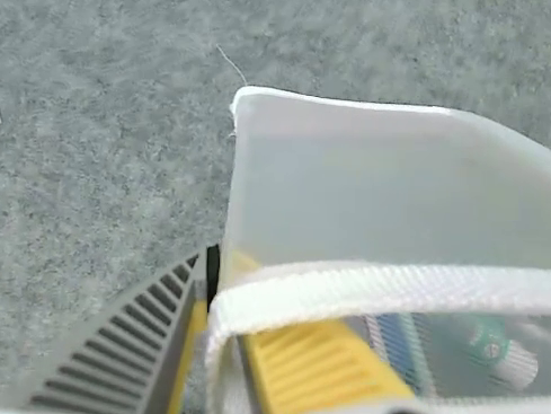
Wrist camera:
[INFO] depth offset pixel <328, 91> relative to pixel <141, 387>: 8 in.
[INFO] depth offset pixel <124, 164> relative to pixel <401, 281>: 6 in.
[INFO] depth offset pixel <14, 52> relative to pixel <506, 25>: -2 in.
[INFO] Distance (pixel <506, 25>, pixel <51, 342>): 12 in.
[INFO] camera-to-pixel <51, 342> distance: 11 in.
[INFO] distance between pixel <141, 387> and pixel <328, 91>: 9 in.
